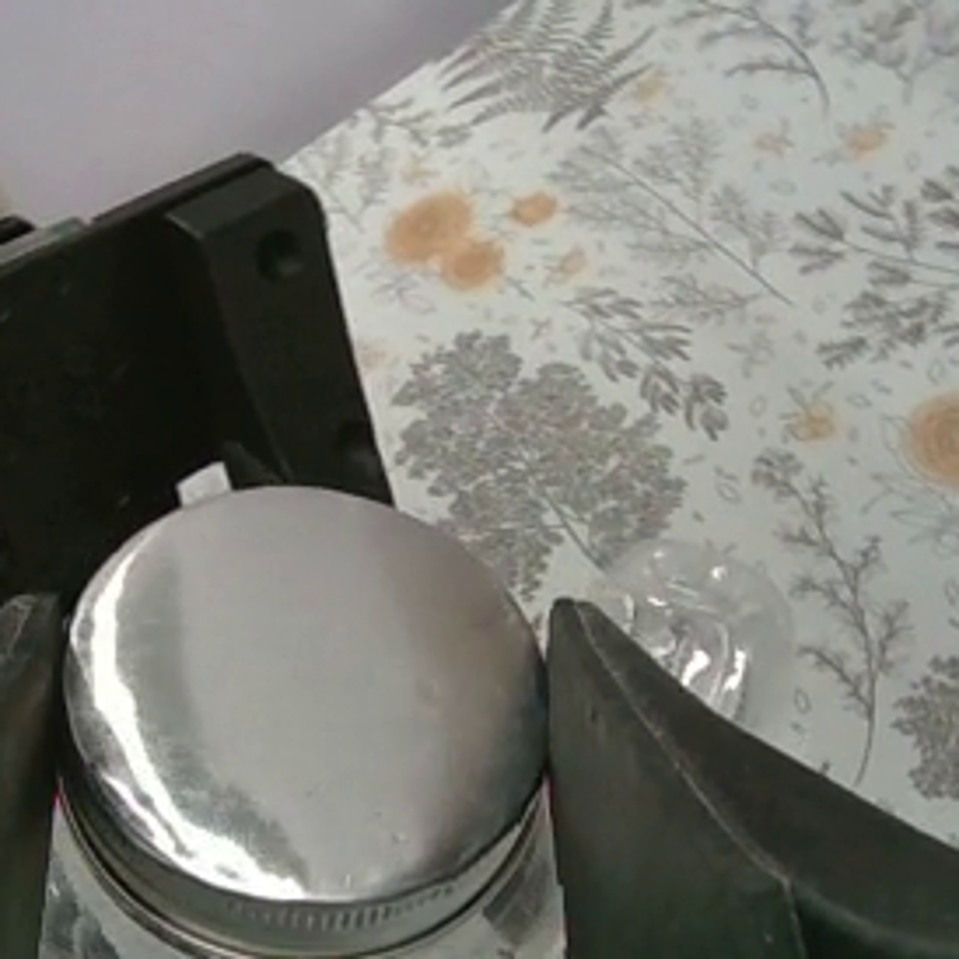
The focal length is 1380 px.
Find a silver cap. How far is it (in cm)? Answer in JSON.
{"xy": [306, 677], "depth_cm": 14.3}
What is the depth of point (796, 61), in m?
0.611
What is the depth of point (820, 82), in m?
0.596
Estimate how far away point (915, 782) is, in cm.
41.3
